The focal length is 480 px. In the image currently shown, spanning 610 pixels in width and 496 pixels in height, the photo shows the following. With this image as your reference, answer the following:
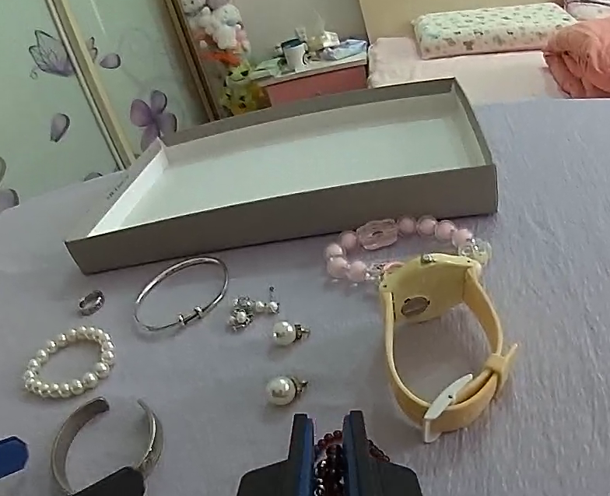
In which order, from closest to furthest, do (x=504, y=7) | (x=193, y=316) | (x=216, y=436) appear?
(x=216, y=436) → (x=193, y=316) → (x=504, y=7)

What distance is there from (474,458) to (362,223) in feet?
0.57

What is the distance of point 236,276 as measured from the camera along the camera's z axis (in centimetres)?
30.7

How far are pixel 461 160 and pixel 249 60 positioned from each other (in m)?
2.11

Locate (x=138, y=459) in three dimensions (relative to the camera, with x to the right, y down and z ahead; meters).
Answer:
(-0.082, 0.099, 0.206)

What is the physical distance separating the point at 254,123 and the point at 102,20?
155.8cm

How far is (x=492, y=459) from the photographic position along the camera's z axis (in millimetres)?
160

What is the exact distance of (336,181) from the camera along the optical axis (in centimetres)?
37.6

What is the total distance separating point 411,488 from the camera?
8.2cm

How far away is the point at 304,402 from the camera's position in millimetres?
209

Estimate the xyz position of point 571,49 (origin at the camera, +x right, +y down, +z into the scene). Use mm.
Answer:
(712, -568, 1090)

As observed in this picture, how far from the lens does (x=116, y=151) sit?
5.560ft

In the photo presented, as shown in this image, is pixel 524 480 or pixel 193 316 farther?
pixel 193 316

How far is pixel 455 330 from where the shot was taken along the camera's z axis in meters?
0.22

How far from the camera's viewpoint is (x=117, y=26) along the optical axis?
1.71 meters

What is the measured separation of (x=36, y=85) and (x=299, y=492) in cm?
161.7

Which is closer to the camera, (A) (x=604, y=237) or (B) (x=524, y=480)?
(B) (x=524, y=480)

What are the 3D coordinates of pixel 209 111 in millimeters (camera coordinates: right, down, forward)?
(-499, -721, 2423)

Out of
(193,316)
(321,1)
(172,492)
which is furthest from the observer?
(321,1)

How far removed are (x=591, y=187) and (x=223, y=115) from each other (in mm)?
2308

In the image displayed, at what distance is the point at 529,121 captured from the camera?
394mm

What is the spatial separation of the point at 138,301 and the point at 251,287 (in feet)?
0.28
